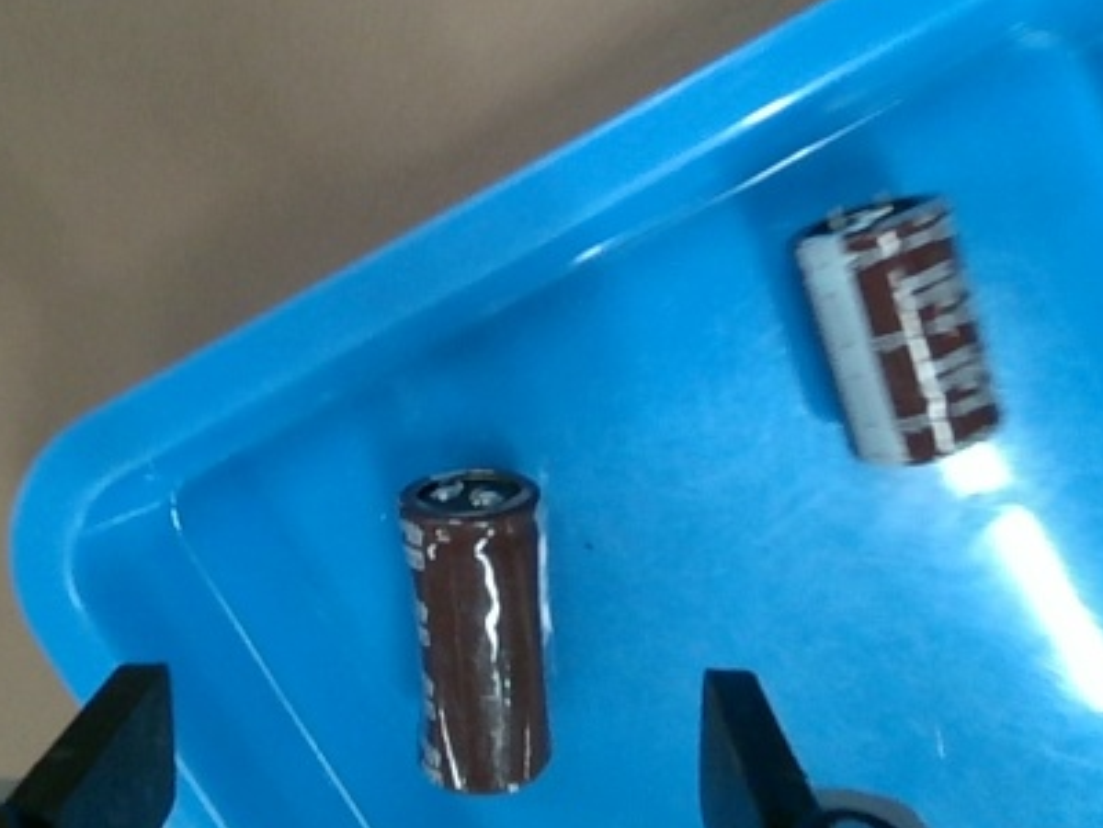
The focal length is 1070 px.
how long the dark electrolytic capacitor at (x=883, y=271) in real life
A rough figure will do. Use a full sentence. The longest side of the dark electrolytic capacitor at (x=883, y=271) is approximately 2 in.
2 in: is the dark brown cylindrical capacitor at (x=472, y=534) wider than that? No.
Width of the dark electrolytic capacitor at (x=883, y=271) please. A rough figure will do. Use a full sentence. The real width of the dark electrolytic capacitor at (x=883, y=271) is roughly 1 in.
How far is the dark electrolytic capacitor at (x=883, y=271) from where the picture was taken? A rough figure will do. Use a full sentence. The camera is separated from the dark electrolytic capacitor at (x=883, y=271) by 8 in.
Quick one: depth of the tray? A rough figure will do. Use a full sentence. From the lens, the tray is about 9 in away.
